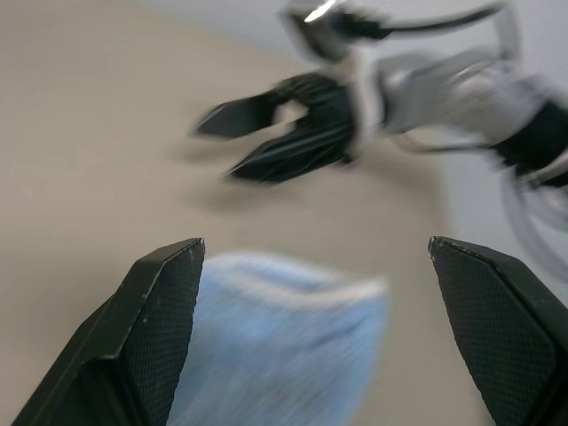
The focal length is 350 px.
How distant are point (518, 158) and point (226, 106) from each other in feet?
0.802

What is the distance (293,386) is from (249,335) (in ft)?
0.124

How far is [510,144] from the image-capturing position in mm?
284

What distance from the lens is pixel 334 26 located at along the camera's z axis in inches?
8.72

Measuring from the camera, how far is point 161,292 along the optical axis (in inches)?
2.83

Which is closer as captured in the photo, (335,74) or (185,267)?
(185,267)

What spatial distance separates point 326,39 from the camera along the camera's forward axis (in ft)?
0.750

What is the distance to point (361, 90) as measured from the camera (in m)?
0.242

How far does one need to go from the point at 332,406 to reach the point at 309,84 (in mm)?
213

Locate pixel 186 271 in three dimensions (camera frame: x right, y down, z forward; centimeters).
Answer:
(-2.5, 1.5, 9.1)

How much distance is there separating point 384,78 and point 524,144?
0.126 m

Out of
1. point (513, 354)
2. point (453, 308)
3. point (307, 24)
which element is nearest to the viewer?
point (513, 354)

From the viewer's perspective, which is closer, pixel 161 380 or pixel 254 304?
pixel 161 380

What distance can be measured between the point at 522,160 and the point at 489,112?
54mm

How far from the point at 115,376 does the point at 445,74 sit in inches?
11.57

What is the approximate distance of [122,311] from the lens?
6.3cm

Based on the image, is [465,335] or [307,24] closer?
[465,335]

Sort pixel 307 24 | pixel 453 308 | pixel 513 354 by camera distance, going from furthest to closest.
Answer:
pixel 307 24 > pixel 453 308 > pixel 513 354

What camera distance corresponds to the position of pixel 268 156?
214 mm

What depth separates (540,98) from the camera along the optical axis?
264 mm

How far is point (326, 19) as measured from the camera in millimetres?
218

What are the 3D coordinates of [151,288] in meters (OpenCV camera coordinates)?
(-0.026, 0.014, 0.068)

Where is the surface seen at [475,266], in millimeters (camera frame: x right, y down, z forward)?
(44, 12, 79)
